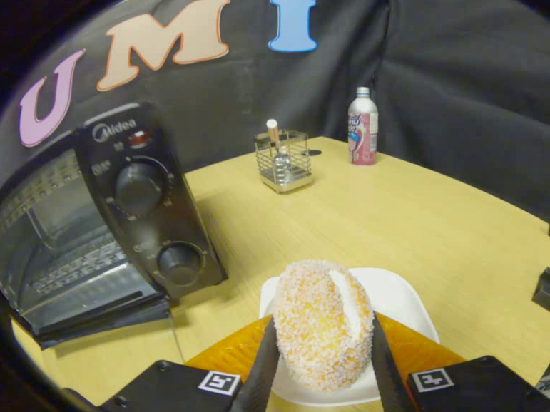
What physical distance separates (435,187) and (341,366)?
1.411ft

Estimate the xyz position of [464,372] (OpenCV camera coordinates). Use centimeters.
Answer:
(6.2, 6.7, 3.9)

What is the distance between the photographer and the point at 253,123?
2.200ft

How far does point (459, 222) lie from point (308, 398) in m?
0.32

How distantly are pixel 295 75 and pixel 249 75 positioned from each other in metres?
0.15

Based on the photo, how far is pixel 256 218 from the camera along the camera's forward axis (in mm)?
363

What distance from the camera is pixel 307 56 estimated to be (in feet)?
2.01

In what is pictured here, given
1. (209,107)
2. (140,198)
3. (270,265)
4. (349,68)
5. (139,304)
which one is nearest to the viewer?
(140,198)

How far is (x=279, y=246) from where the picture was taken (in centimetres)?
28.4

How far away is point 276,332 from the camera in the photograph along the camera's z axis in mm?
113

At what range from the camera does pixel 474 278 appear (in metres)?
0.16

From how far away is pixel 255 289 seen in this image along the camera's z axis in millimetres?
219

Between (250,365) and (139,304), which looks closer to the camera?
(250,365)

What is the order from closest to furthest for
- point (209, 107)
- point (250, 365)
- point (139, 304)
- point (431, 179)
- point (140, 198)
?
point (250, 365)
point (140, 198)
point (139, 304)
point (431, 179)
point (209, 107)

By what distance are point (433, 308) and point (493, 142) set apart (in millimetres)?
718

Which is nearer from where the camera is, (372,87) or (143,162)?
(143,162)

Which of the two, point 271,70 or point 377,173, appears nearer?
point 377,173

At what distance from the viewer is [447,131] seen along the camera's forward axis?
0.60 metres

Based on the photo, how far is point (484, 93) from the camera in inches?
16.58

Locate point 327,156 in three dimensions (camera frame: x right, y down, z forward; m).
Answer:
(0.135, -0.155, 0.607)

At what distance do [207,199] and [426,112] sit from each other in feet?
2.55

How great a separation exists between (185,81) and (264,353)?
68.5 centimetres

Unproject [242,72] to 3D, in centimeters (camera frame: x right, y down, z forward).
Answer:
(-11.8, -44.4, 57.2)
